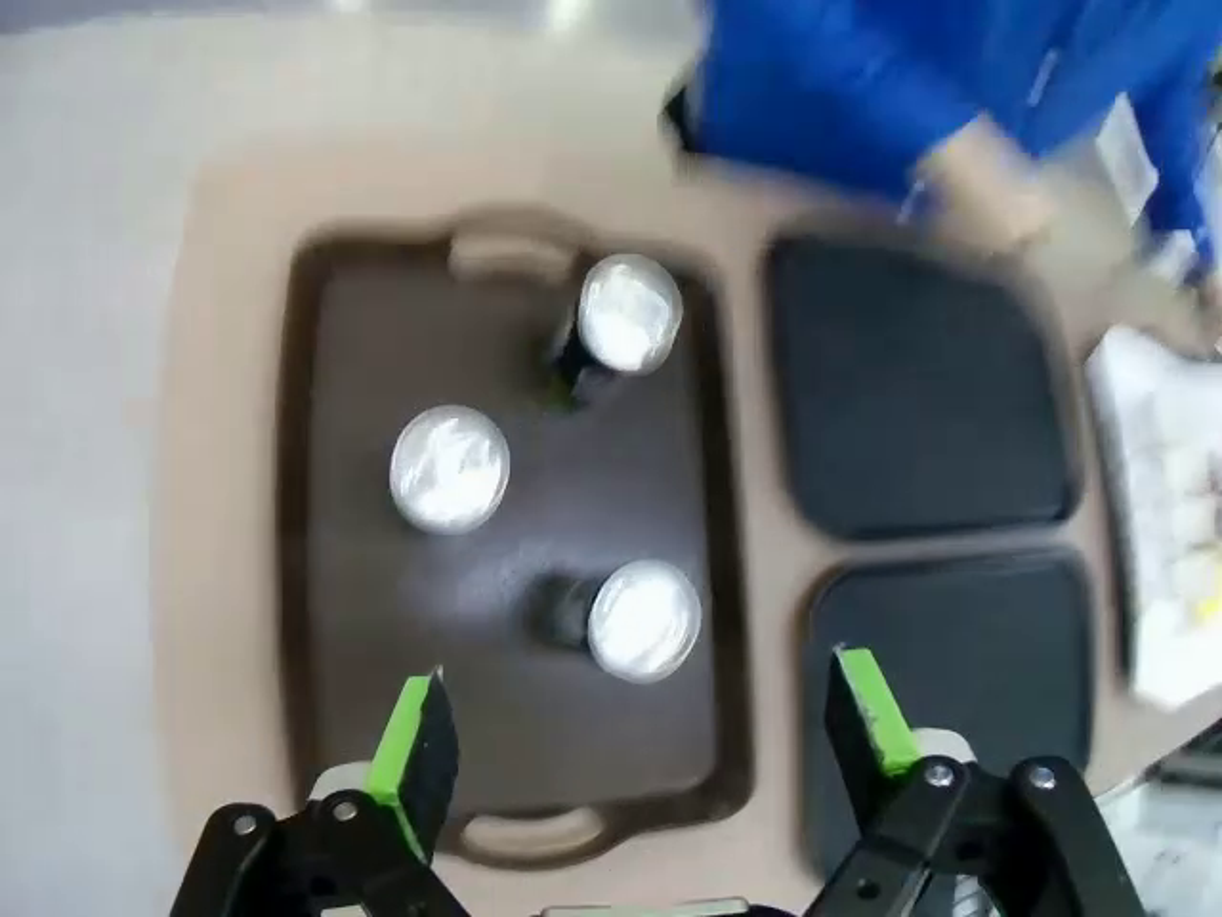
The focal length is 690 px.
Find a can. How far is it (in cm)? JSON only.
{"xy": [451, 453], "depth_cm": 30.2}
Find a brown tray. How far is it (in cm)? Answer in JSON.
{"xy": [405, 325], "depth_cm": 42.2}
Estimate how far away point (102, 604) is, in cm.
34.7
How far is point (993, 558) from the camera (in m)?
0.518
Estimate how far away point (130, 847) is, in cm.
32.8
